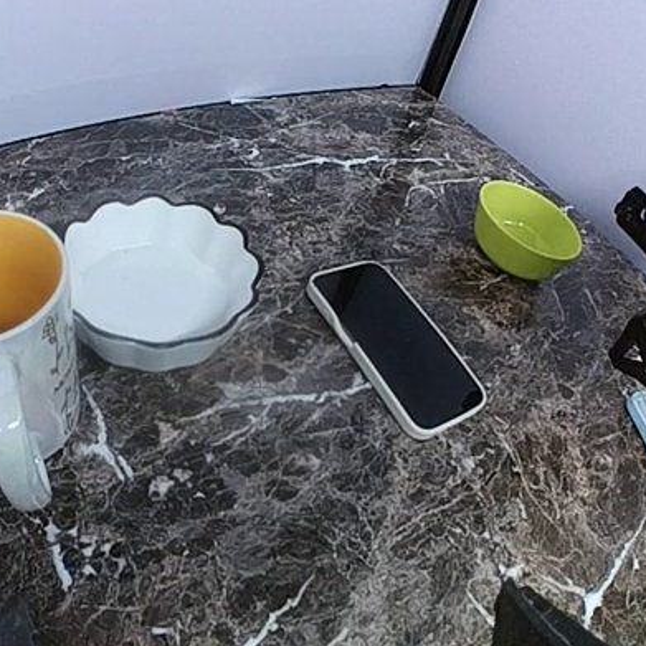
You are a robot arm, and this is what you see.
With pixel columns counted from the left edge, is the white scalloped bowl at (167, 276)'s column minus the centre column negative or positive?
Negative.
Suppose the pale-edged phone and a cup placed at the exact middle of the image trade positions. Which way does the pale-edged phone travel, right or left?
Left.
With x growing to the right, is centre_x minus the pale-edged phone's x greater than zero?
No.
